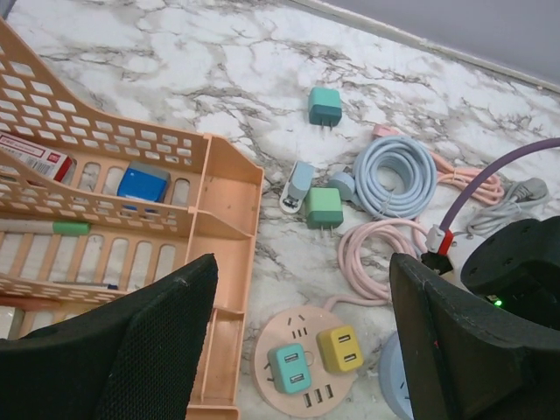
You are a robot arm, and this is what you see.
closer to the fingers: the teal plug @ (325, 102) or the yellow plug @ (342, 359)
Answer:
The yellow plug.
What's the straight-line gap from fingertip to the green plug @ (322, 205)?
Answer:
12.1 inches.
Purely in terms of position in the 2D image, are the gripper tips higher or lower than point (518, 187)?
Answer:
Lower.
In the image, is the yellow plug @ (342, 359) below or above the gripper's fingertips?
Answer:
Below.
